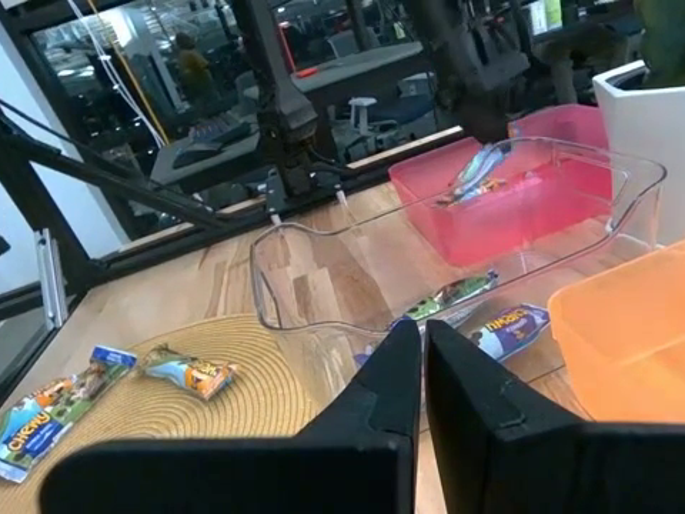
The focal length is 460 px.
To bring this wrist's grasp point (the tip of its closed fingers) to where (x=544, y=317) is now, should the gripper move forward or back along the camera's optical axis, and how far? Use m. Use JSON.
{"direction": "forward", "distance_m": 0.212}

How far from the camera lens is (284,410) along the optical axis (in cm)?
35.3

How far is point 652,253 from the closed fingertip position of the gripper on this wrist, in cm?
22.3

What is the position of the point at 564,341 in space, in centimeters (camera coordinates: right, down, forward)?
(12.5, 4.8, 25.2)

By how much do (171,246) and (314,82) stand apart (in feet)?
2.047

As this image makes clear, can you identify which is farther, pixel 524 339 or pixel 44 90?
pixel 44 90

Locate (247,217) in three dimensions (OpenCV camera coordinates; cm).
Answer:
(-15.4, -6.4, 77.0)

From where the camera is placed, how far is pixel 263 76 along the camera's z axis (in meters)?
0.661

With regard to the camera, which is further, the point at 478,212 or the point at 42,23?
the point at 42,23

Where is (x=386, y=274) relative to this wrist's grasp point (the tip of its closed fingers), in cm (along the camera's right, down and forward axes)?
(2.9, 0.0, 37.8)

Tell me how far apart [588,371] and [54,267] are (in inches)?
27.72

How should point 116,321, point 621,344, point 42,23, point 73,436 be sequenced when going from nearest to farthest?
point 621,344, point 73,436, point 116,321, point 42,23

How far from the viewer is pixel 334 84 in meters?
1.129

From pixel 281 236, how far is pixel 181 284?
0.505ft

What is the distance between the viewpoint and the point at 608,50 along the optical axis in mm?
2803

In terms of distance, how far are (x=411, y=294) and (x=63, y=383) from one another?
348mm

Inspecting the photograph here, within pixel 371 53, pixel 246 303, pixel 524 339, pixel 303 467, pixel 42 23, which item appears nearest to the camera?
pixel 303 467

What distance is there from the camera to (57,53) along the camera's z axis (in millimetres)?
3424

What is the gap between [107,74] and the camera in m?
3.548

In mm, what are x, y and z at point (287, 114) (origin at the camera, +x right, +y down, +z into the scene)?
(-77, -203, 671)

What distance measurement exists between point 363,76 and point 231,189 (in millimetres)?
426

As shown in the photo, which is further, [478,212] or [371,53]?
[371,53]

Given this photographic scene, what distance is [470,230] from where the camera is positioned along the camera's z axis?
0.444m

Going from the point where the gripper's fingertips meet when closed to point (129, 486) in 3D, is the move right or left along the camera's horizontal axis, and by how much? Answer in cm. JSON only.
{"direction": "left", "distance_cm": 3.4}

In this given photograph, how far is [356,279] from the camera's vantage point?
1.645 ft

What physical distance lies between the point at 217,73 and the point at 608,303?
154.48 inches

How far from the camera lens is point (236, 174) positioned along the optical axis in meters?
1.102
